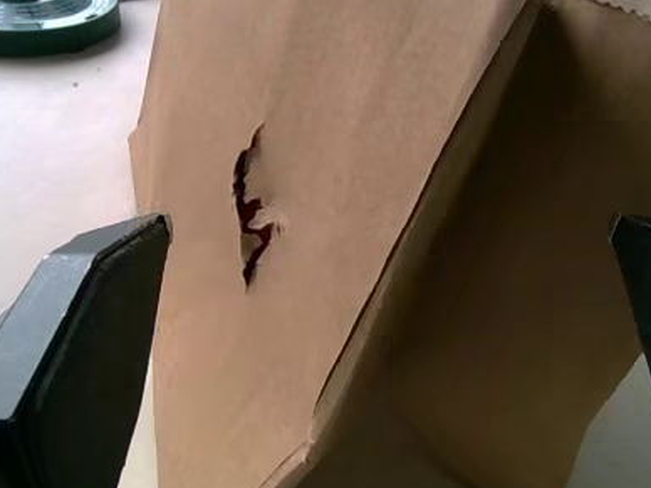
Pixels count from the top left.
(1) Measured from the camera, is the surface at 52,346 farther than the surface at 579,27?
A) Yes
B) No
Solution: B) No
(2) Identify the one closer to the camera: the surface at 240,331 or the surface at 178,160.
A) the surface at 178,160
B) the surface at 240,331
Solution: B) the surface at 240,331
(3) Which is the closer of the two, the surface at 270,317 or the surface at 400,98?
A) the surface at 270,317
B) the surface at 400,98
Solution: B) the surface at 400,98
(4) If I'm looking through this camera, how far away is the surface at 566,83?
A) 40.7 centimetres
B) 83.7 centimetres
C) 19.8 centimetres
D) 9.6 centimetres
Solution: D) 9.6 centimetres
(5) Could you work out the distance between the surface at 566,83 and the surface at 178,160?
A) 18.3 centimetres
B) 12.4 centimetres
Solution: B) 12.4 centimetres
(6) Estimate the real-world distance between the surface at 579,27 and the surface at 52,346.
A) 7.9 centimetres
B) 12.4 centimetres
C) 19.6 centimetres
D) 31.0 centimetres
Solution: A) 7.9 centimetres
